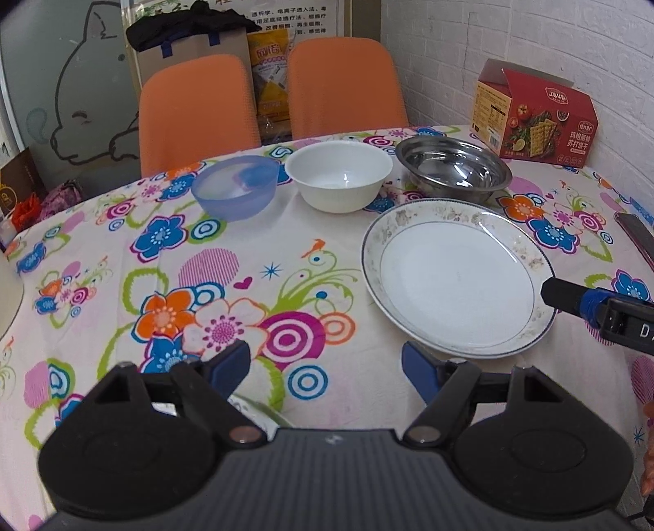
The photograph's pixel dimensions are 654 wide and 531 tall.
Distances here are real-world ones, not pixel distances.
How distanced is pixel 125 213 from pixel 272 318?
30.6 cm

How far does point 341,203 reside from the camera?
0.302 metres

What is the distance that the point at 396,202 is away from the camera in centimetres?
34.4

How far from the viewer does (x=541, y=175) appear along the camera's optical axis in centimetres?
40.9

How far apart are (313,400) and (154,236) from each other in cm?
27.1

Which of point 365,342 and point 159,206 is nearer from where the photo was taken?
point 365,342

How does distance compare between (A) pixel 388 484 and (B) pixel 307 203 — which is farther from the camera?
(B) pixel 307 203

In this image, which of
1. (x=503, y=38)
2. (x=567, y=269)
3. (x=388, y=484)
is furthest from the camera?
(x=503, y=38)

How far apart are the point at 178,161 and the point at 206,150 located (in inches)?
3.77

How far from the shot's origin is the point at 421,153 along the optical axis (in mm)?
364

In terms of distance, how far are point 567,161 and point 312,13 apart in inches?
45.57

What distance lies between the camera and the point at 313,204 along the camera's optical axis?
0.315 meters

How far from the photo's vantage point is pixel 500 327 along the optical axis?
0.220m

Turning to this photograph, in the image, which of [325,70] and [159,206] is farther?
[325,70]

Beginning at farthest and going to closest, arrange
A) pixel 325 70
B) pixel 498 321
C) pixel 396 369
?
pixel 325 70 → pixel 498 321 → pixel 396 369

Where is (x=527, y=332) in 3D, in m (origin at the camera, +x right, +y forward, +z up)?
(0.144, 0.197, -0.047)

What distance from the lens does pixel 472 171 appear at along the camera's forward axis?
352mm

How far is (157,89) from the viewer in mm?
647

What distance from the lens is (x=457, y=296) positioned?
0.809 ft

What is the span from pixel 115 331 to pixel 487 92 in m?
0.632

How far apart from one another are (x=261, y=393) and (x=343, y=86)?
89.6cm

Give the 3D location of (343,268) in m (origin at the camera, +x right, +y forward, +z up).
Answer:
(0.005, 0.273, 0.003)

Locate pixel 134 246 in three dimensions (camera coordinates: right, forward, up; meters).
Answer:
(-0.243, 0.304, 0.030)
